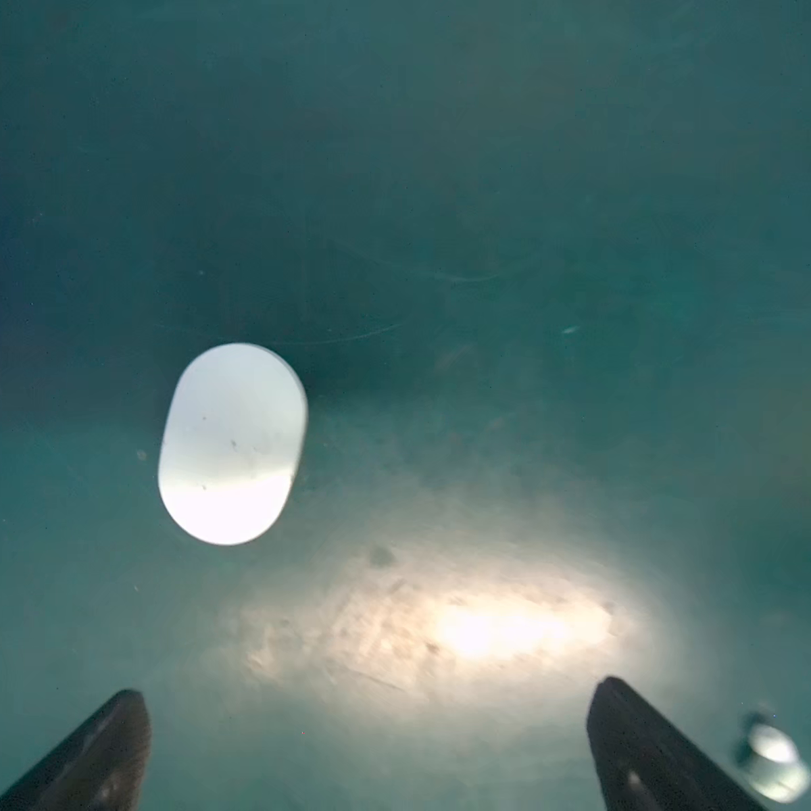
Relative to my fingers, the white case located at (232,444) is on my left.
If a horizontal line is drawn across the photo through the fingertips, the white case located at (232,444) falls above it.
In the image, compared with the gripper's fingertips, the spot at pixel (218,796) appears lower.
